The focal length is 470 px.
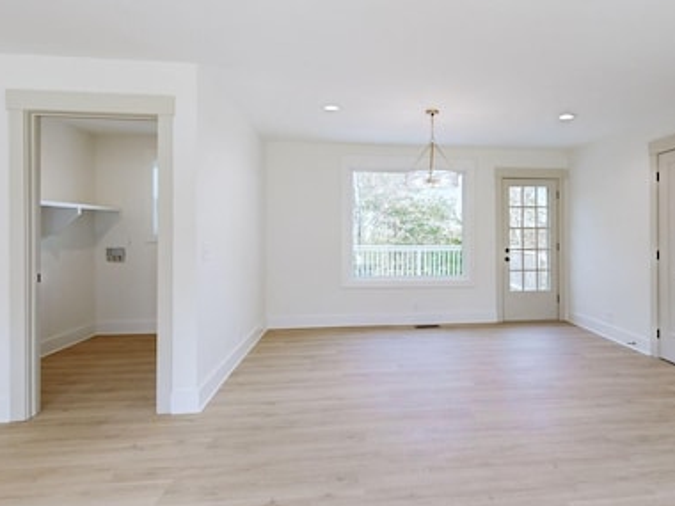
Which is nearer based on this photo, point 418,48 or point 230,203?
point 418,48

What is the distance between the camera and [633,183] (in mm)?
4574

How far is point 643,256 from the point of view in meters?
4.42

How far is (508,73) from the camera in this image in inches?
123

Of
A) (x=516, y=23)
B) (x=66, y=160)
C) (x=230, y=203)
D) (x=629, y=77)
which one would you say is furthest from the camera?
(x=66, y=160)

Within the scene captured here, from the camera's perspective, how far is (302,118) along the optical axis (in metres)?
4.67

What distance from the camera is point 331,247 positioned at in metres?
6.07

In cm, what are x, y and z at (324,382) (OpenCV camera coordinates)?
(-8, 104, 389)

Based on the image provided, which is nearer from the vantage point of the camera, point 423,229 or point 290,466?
point 290,466

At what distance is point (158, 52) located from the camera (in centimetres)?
310

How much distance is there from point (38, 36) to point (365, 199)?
12.8 ft

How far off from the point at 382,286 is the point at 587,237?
2.70 meters

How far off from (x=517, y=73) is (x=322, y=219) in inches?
133

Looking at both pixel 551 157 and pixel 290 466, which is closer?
pixel 290 466

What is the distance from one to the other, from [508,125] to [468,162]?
137 cm

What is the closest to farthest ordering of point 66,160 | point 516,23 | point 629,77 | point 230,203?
point 516,23 < point 629,77 < point 230,203 < point 66,160

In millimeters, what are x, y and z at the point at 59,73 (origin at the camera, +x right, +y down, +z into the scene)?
(-1773, -1179, 3298)

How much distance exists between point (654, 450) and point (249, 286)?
3.87 m

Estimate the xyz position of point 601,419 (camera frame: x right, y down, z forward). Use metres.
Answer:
(1.72, 1.08, 2.86)

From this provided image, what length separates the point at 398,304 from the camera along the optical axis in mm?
6131

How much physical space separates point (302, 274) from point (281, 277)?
267 mm

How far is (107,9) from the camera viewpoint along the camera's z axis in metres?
2.54

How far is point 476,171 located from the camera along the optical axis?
6006 mm
